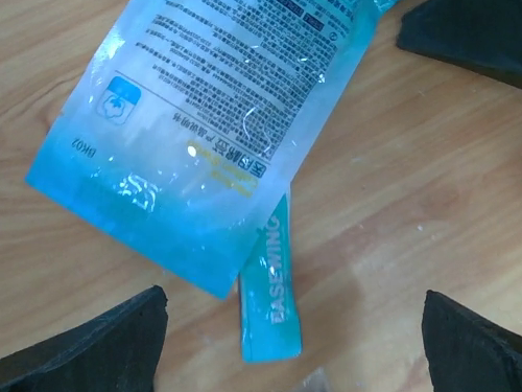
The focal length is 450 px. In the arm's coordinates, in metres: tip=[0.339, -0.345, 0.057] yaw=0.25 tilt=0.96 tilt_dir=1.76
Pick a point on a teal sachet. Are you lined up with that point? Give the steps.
Teal sachet: pixel (270, 306)
Spot straight below the gripper: (284, 296)
Error right in the picture ≈ -0.005 m
Error up in the picture ≈ -0.005 m
Picture right, in the arm's axes = (cos(yaw), sin(yaw)) = (cos(0.25), sin(0.25)) = (0.969, 0.247)
Picture up, in the arm's axes = (-sin(yaw), cos(yaw)) = (-0.247, 0.969)
Move = error right · picture right + error up · picture up = -0.005 · (0.969, 0.247) + (-0.005) · (-0.247, 0.969) = (-0.004, -0.006) m
Target = tip + move = (0.339, -0.345) + (-0.004, -0.006) = (0.335, -0.351) m
Length of the move = √((-0.004)² + (-0.006)²) = 0.007 m
Lined up (within 0.02 m)? 0.007 < 0.02, so yes
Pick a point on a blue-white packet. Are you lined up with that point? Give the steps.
Blue-white packet: pixel (200, 128)
Spot straight below the gripper: (284, 296)
Error right in the picture ≈ -0.035 m
Error up in the picture ≈ 0.066 m
Picture right, in the arm's axes = (cos(yaw), sin(yaw)) = (cos(0.25), sin(0.25)) = (0.969, 0.247)
Picture up, in the arm's axes = (-sin(yaw), cos(yaw)) = (-0.247, 0.969)
Move = error right · picture right + error up · picture up = -0.035 · (0.969, 0.247) + 0.066 · (-0.247, 0.969) = (-0.050, 0.055) m
Target = tip + move = (0.339, -0.345) + (-0.050, 0.055) = (0.289, -0.290) m
Length of the move = √((-0.050)² + 0.055²) = 0.074 m
Lined up (within 0.02 m)? 0.074 ≥ 0.02, so no
